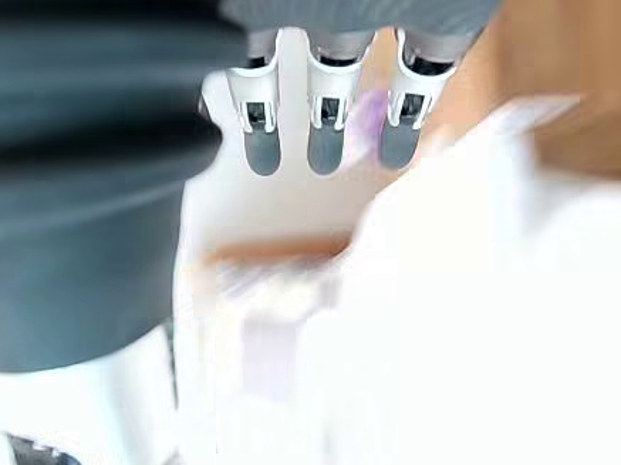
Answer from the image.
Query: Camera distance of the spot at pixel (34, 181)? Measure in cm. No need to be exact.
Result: 5 centimeters.
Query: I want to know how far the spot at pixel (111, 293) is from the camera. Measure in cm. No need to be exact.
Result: 6 centimeters.
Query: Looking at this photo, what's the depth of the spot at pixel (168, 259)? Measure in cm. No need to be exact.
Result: 7 centimeters.
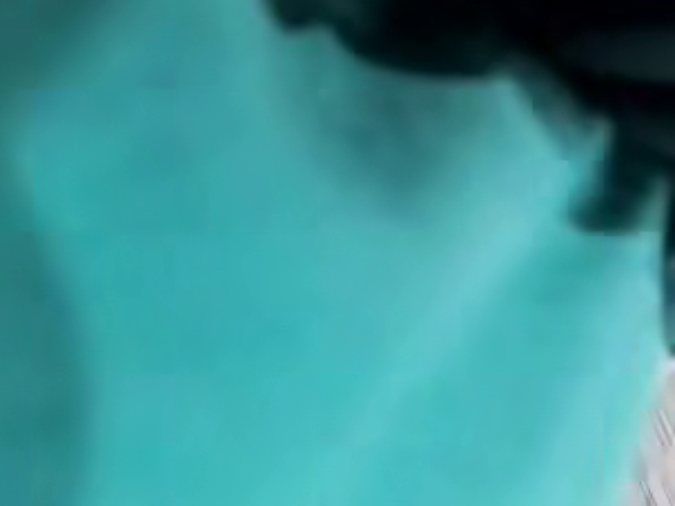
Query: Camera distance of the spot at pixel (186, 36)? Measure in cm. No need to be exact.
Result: 7 centimeters.
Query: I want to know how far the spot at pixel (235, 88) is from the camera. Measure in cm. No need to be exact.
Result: 7 centimeters.
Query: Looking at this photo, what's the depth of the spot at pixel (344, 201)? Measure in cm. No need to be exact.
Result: 8 centimeters.
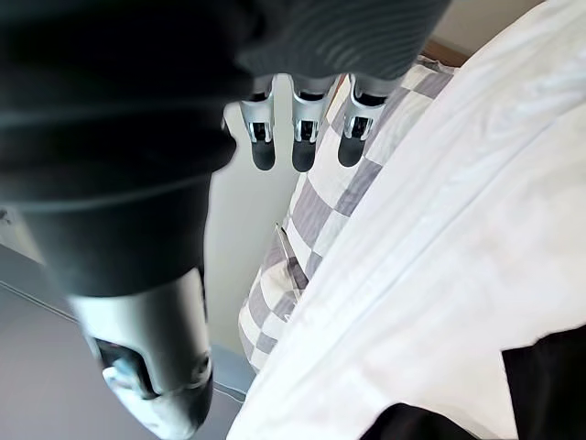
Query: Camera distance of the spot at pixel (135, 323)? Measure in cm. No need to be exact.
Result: 6 centimeters.
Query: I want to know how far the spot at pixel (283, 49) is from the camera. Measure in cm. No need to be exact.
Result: 6 centimeters.
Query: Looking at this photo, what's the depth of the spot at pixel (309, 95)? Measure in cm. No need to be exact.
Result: 14 centimeters.
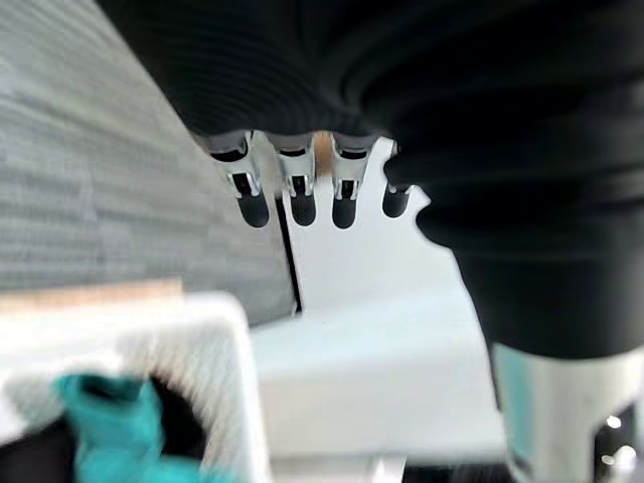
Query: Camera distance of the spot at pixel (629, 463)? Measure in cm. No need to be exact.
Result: 6 centimeters.
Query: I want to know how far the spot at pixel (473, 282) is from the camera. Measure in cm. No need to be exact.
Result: 7 centimeters.
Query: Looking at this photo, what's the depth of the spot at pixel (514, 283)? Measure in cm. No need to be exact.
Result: 6 centimeters.
